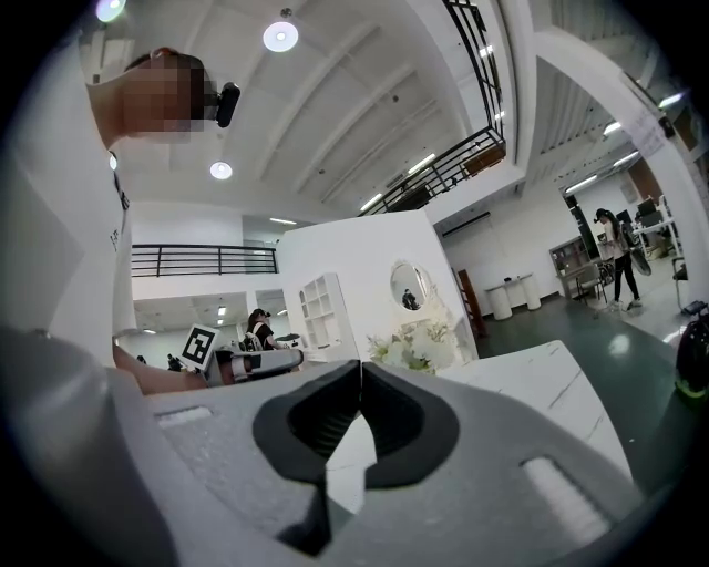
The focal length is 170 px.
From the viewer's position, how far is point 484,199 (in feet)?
8.82

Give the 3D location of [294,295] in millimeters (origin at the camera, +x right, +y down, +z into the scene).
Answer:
(-1507, 359, 3804)

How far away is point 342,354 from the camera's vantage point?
2438mm

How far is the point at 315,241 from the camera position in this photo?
10.526 ft

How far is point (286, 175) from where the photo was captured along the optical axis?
16.574 feet

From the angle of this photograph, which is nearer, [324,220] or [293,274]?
[293,274]

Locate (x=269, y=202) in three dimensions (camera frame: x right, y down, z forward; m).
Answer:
(-2.988, -2.644, 5.002)

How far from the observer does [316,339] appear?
3.01 metres

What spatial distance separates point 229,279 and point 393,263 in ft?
12.79

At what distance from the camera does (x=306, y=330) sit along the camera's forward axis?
3202 mm

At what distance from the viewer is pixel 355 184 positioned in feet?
20.30

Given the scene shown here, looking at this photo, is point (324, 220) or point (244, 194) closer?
point (244, 194)

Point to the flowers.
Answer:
(413, 349)

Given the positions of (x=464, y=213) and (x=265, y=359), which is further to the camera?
(x=464, y=213)

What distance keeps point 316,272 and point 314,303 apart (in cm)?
61.1

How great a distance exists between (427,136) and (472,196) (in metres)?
4.04

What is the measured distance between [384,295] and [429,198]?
2687 millimetres

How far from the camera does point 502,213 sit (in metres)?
3.06
